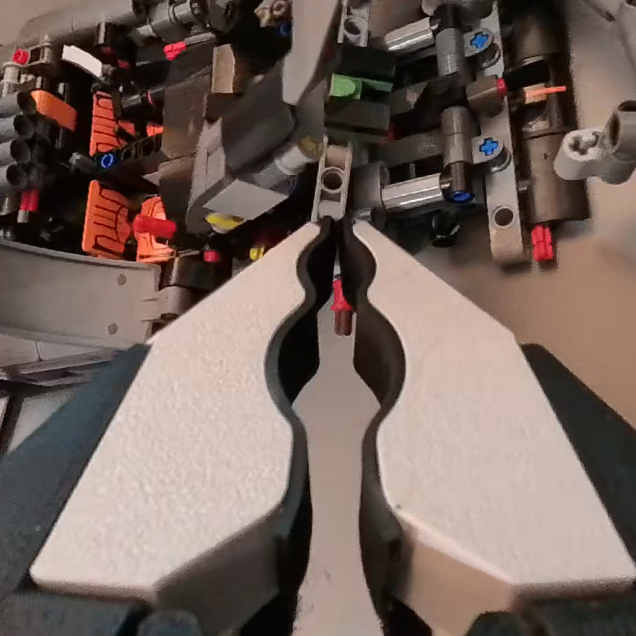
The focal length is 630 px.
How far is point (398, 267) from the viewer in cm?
11.2

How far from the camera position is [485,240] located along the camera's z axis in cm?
16.7

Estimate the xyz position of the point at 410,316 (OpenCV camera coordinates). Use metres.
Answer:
(0.015, -0.001, 0.101)

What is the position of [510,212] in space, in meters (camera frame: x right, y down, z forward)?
(0.049, -0.027, 0.155)

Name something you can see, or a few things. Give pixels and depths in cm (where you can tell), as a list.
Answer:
- lego car [94, 127]: 17.6 cm
- thin grey beam [334, 183]: 14.4 cm
- small red pin [341, 309]

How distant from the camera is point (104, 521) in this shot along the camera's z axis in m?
0.071

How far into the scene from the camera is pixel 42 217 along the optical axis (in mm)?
169

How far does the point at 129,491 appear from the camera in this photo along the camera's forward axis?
0.244 ft

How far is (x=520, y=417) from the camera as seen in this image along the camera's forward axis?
82 millimetres

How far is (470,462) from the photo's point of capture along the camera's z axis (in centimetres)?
7.6

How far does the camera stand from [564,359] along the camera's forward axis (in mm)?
150
